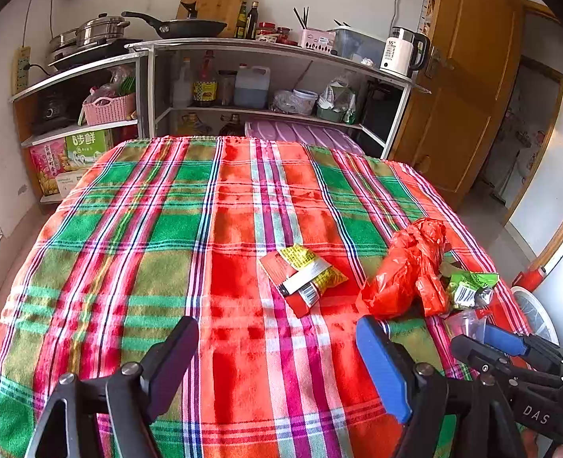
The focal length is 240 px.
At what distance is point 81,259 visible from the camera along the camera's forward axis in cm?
15.2

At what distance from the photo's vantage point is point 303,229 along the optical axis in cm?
23.0

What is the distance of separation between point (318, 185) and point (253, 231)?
0.123 meters

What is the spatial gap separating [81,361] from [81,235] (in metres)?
0.124

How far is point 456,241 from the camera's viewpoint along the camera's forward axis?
274 millimetres

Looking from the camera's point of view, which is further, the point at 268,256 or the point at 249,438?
the point at 268,256

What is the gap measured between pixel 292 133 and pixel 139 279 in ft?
3.359

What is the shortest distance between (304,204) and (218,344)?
0.175m

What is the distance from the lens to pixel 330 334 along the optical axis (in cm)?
14.6

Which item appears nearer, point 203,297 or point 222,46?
point 203,297

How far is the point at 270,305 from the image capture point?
15.8 centimetres

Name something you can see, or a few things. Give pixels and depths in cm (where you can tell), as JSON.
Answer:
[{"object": "white kettle", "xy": [401, 54]}, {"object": "metal shelf", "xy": [264, 48], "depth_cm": 69.2}, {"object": "black pan", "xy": [185, 26]}]

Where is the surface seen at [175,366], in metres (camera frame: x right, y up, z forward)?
(-0.040, -0.050, 0.074)

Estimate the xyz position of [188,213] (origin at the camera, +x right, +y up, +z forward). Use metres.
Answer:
(-0.088, 0.016, 0.221)

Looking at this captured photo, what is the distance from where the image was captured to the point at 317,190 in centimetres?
28.9

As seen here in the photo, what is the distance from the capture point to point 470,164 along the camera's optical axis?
1.187m

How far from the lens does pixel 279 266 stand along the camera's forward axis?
0.170 m

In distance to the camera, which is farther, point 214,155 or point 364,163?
point 364,163
